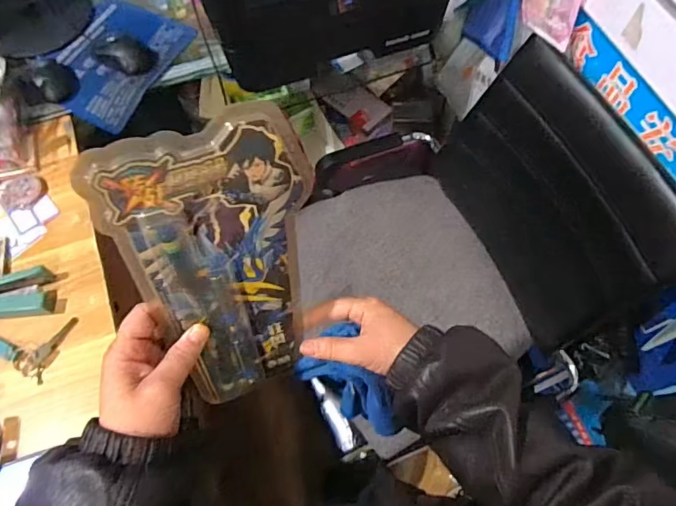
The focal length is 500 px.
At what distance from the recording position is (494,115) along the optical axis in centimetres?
89.1

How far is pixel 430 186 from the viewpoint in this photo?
108.0 centimetres

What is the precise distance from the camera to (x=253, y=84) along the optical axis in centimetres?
76.9

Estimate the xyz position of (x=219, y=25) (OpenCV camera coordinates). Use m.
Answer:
(-0.162, -0.313, 0.679)

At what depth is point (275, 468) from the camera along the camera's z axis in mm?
1264

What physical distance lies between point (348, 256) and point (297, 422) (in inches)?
21.05

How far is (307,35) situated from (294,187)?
0.455 m

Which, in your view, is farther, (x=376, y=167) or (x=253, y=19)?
(x=376, y=167)

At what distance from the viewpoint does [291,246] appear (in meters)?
0.401

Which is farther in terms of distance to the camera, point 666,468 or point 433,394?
point 666,468

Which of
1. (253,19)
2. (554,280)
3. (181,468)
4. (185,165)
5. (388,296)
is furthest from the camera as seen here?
(181,468)

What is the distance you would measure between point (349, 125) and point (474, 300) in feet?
1.587

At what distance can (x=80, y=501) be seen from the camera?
31.4cm

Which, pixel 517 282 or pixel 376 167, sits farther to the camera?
pixel 376 167

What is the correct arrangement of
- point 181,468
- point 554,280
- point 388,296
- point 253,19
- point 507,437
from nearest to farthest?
point 507,437 → point 253,19 → point 554,280 → point 388,296 → point 181,468

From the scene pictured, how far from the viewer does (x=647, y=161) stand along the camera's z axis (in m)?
0.687

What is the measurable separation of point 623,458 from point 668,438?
68 mm

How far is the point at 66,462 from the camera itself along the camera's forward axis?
0.323 metres

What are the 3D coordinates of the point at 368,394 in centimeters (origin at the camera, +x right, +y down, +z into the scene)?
(2.9, 13.3, 46.3)

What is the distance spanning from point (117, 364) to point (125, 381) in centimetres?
1.5

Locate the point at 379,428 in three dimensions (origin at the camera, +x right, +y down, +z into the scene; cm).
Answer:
(4.0, 16.9, 47.6)

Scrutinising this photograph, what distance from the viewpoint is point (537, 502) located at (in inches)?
13.74

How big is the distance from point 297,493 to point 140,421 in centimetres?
105.9
